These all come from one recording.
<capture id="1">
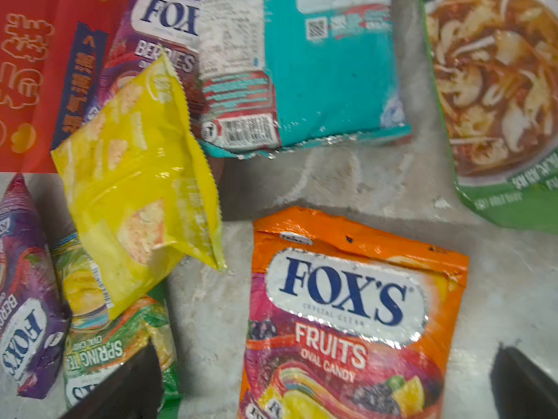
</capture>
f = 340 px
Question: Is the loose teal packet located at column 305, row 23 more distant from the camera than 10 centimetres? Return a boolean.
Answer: true

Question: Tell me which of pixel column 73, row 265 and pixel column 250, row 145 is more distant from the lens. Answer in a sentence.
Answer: Pixel column 73, row 265 is further.

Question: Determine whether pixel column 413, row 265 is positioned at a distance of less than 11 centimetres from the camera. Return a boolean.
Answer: false

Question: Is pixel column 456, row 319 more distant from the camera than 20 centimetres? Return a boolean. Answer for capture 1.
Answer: false

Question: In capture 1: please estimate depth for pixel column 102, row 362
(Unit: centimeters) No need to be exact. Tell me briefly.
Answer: Approximately 29 centimetres.

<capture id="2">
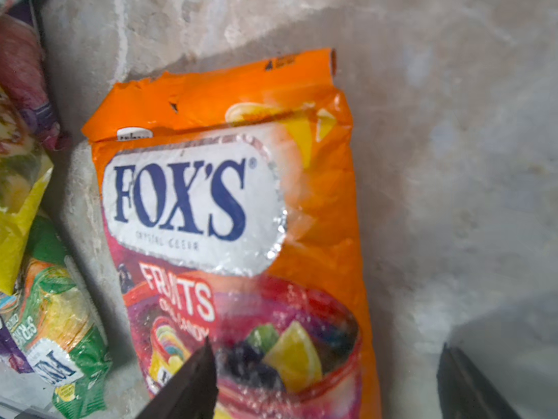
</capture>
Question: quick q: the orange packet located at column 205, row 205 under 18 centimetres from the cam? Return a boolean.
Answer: true

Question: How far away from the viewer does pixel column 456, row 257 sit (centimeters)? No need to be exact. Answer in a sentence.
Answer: The camera is 8 centimetres from pixel column 456, row 257.

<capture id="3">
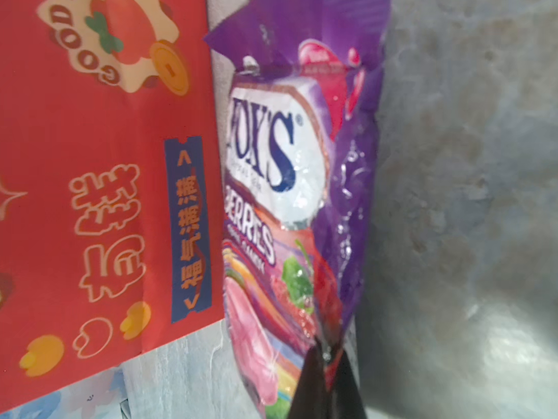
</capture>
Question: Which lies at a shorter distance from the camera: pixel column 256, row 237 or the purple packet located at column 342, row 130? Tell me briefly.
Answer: Should be the purple packet located at column 342, row 130.

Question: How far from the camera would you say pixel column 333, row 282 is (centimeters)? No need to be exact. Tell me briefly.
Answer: 9 centimetres from the camera.

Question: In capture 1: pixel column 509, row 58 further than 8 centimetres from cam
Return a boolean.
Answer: true

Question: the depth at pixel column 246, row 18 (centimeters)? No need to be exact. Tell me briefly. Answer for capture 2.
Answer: Approximately 10 centimetres.

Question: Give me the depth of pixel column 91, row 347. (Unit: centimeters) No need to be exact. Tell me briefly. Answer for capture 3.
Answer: Estimated at 18 centimetres.

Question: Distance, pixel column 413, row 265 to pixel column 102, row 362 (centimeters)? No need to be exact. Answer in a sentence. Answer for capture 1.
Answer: I'd say 24 centimetres.

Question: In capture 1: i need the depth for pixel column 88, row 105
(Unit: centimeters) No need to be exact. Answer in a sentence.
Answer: The depth is 30 centimetres.

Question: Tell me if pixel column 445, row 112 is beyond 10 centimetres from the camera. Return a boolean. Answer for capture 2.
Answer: false

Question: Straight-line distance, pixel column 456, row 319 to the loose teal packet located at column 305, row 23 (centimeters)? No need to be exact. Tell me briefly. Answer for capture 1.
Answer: 17 centimetres

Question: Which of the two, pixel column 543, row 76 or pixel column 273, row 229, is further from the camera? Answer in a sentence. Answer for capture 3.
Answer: Pixel column 273, row 229 is the farther one.

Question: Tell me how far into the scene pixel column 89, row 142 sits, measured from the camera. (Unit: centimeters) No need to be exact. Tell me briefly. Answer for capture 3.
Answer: Maybe 16 centimetres.

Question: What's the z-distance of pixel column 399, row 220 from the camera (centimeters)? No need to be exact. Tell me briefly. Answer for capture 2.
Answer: About 9 centimetres from the camera.

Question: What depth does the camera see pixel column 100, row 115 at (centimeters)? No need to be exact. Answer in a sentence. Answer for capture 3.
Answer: I'd say 16 centimetres.

